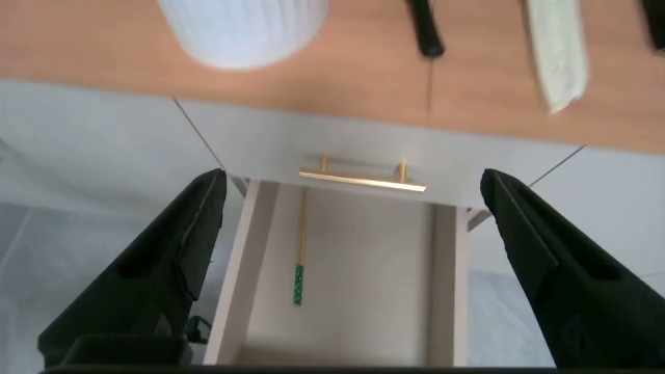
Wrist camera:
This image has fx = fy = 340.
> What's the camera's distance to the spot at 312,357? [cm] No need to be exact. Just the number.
55
